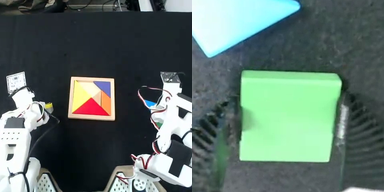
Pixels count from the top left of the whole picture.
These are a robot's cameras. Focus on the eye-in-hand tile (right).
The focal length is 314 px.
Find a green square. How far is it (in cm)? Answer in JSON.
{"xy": [289, 126], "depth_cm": 11.4}
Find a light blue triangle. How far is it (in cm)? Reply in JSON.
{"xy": [220, 8], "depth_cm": 9.7}
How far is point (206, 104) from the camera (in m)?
0.120
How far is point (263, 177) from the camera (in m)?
0.134
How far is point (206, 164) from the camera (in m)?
0.089
